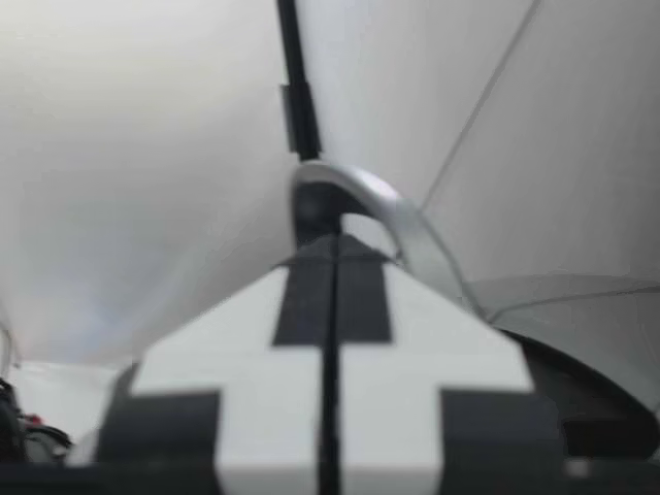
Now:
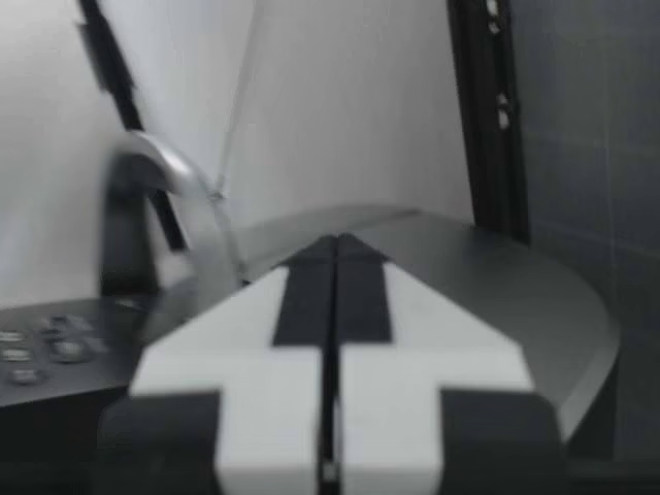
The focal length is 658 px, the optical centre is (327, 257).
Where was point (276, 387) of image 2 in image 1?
moved
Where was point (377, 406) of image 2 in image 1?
moved
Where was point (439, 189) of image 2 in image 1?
out of view
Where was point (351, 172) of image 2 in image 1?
[569, 255]
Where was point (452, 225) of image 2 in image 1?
out of view
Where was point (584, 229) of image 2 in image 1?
out of view
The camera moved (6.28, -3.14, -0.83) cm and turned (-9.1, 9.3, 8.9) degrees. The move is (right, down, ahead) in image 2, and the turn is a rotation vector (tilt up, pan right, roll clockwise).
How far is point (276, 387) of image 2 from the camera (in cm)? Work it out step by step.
In image 1: it moved, so can't triangulate
Depth ≈ 6.6 cm
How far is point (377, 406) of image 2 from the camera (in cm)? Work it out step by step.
In image 1: it moved, so can't triangulate
Depth ≈ 6.4 cm
